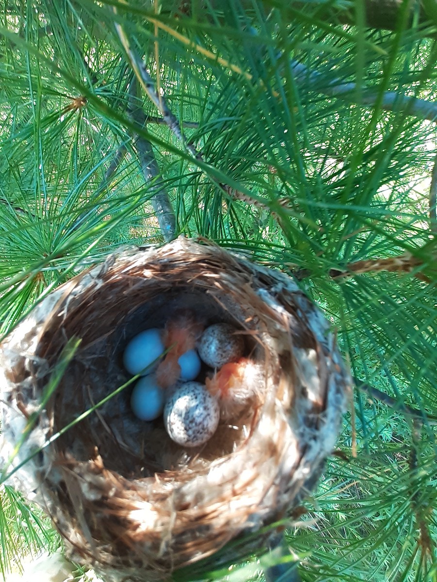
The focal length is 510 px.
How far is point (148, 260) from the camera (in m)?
0.131
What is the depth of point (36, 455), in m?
0.112
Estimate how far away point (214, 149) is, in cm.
12.6
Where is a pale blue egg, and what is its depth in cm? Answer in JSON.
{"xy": [147, 398], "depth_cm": 15.9}
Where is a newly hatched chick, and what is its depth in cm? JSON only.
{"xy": [177, 346], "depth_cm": 16.5}
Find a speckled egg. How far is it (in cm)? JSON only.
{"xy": [191, 414], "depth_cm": 14.8}
